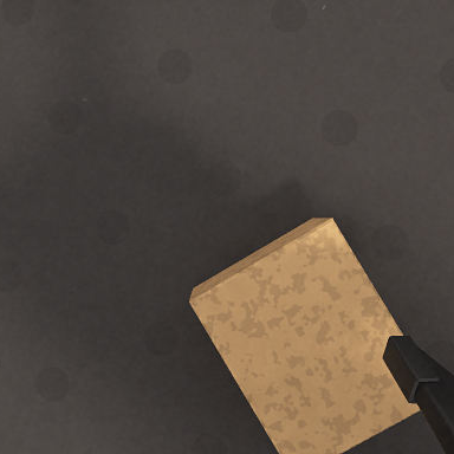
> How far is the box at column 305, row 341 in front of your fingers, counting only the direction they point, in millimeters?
23 mm along the approach axis.
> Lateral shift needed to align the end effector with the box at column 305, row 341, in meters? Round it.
Maybe 0.04 m right.
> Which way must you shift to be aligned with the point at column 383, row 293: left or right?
Should be right.
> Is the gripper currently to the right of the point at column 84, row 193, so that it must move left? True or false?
true
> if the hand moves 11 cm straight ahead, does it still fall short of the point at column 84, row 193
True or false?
false
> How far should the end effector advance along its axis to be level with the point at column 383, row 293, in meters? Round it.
About 0.05 m along the axis.
